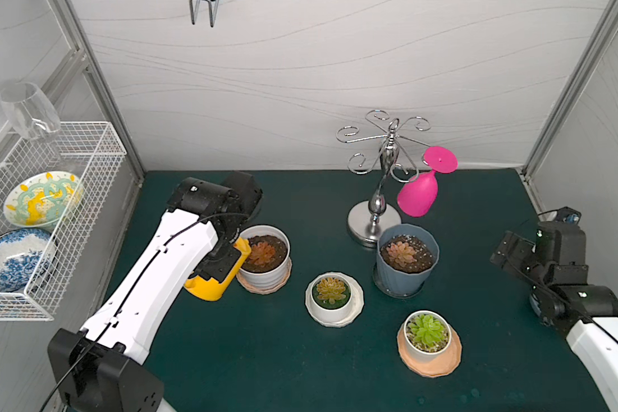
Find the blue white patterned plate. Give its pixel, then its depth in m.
(12, 261), 0.644 m
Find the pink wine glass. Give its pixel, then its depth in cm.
(418, 196), 96.5 cm
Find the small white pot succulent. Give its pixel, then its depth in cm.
(335, 300), 89.6 cm
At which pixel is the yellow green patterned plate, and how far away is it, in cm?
(44, 198), 72.3 cm
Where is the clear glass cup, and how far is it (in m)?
(22, 101), 0.643 m
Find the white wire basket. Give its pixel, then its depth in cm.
(6, 246), 63.4 cm
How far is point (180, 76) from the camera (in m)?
1.02
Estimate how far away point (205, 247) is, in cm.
52.9
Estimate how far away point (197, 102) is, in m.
1.08
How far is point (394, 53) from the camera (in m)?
0.99
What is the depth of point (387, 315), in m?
0.94
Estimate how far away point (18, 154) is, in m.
0.73
